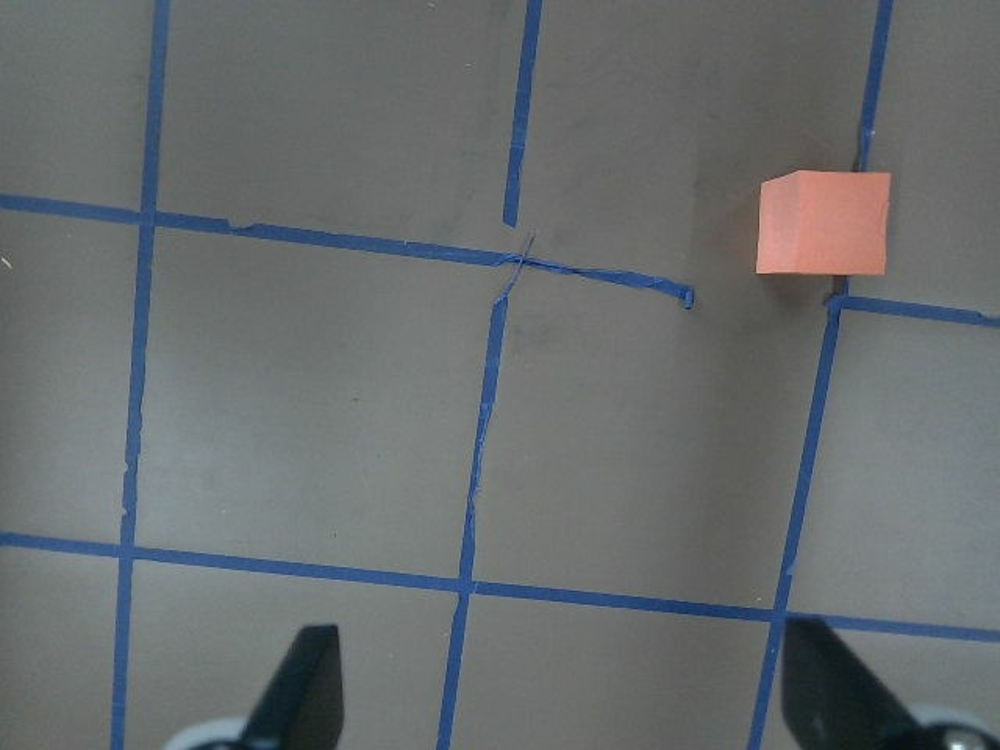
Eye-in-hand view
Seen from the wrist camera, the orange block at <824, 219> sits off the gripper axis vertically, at 12.5 cm up.
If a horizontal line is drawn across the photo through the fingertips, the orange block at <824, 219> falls above it.
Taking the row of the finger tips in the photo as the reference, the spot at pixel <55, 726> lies below it.
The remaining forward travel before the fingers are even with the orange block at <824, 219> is 30.1 cm.
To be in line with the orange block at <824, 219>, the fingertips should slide 18.2 cm right.
